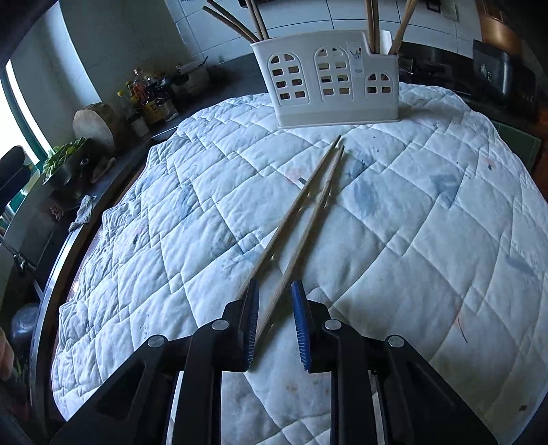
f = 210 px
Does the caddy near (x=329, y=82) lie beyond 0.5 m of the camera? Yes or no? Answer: No.
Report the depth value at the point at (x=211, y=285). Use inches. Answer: About 6.5 in.
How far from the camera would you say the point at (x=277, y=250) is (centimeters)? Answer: About 16.8 cm.
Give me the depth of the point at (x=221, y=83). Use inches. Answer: About 33.7 in.
